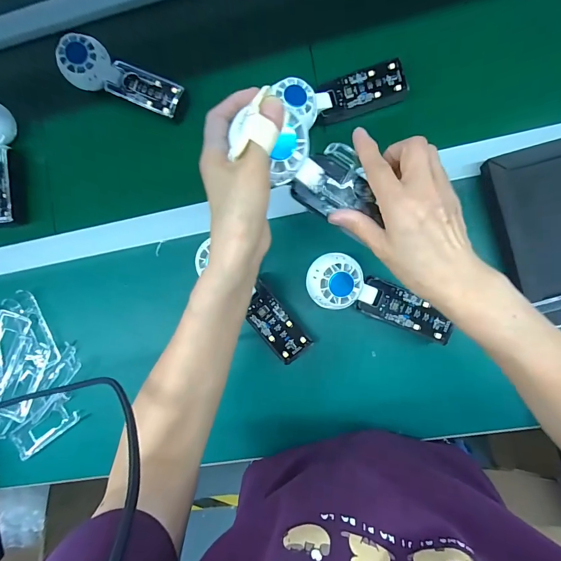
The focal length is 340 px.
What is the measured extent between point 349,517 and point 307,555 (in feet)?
0.118

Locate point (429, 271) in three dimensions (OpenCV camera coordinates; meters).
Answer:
(0.107, -0.007, 0.247)

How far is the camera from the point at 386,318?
39.3 cm

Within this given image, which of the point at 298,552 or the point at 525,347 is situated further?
the point at 525,347

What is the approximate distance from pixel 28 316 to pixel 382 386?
19.27 inches

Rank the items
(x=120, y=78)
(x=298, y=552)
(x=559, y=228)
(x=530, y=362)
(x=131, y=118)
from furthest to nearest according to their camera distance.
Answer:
1. (x=131, y=118)
2. (x=120, y=78)
3. (x=559, y=228)
4. (x=530, y=362)
5. (x=298, y=552)

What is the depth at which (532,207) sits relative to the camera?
0.376 m

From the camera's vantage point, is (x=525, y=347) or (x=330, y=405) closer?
(x=525, y=347)

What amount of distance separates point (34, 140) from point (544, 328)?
2.094ft

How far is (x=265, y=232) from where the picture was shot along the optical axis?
264 mm

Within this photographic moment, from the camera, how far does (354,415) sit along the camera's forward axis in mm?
433

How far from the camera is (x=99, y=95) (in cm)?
58.9

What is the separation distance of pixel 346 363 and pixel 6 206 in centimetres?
50.9

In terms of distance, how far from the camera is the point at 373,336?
1.439ft

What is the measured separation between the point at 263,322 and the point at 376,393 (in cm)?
17.0

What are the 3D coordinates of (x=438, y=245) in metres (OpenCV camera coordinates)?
(0.112, -0.025, 0.244)

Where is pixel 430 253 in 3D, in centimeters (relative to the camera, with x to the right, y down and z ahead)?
(10.6, -1.9, 24.4)

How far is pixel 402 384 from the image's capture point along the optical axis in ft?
1.404

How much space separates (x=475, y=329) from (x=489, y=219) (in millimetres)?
220

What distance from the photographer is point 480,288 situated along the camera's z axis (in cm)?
24.3

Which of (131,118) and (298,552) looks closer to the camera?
(298,552)

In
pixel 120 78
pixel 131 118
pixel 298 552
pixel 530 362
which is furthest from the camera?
pixel 131 118

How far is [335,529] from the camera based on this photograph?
18.5cm
